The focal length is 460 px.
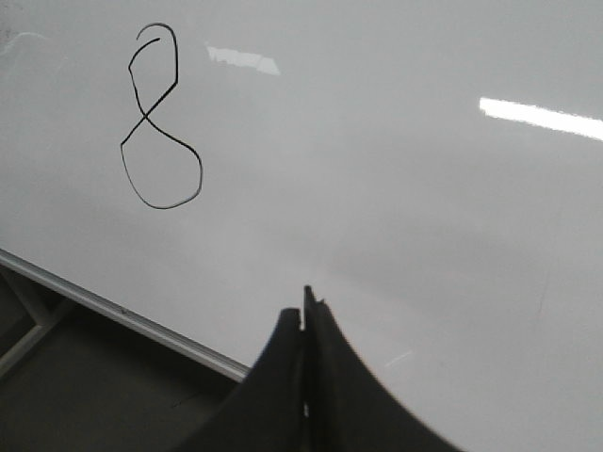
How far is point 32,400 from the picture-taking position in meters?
1.15

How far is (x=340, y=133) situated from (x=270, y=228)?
0.341ft

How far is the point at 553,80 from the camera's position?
0.30 m

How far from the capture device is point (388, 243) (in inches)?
14.38

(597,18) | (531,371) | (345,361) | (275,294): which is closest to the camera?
(345,361)

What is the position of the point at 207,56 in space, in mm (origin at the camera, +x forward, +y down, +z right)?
(407, -138, -79)

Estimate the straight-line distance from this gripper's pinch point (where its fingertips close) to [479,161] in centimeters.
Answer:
25.6

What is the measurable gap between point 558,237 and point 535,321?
2.44 inches

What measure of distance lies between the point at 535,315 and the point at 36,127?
0.51 m

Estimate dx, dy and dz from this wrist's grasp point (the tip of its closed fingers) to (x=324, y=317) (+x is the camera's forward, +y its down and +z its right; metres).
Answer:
(-0.011, -0.008, 0.003)

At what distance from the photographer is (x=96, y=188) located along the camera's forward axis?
483 millimetres

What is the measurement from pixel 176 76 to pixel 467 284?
12.00 inches

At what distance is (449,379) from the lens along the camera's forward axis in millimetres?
362

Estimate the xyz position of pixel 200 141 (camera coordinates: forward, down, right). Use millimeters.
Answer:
(424, -67, -90)

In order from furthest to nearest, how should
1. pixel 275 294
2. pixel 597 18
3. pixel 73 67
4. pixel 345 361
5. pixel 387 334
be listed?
pixel 73 67, pixel 275 294, pixel 387 334, pixel 597 18, pixel 345 361

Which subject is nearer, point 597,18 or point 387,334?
point 597,18

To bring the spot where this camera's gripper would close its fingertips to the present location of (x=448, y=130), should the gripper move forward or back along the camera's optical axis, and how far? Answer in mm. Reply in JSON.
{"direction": "forward", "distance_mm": 217}

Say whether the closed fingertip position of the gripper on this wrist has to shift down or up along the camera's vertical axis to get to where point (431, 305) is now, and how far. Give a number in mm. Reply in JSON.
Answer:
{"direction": "down", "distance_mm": 38}

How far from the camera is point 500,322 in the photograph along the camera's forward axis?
0.34 m

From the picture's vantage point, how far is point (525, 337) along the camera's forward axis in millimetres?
334

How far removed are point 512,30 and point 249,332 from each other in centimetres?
32.4

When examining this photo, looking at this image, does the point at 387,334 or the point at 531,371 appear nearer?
the point at 531,371

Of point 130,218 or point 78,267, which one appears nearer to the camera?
point 130,218

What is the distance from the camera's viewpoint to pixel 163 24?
419mm

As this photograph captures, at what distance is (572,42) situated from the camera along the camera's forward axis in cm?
29.6

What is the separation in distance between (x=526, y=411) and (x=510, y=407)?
0.01 metres

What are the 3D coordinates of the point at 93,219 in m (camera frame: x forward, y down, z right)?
(0.492, 0.005, -0.216)
